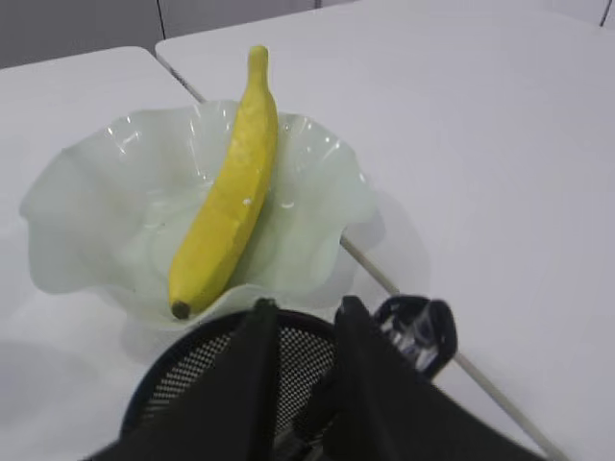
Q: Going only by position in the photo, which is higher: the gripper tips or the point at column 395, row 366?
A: the gripper tips
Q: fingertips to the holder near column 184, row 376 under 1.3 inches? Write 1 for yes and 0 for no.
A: 0
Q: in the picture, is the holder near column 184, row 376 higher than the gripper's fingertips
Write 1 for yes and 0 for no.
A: 0
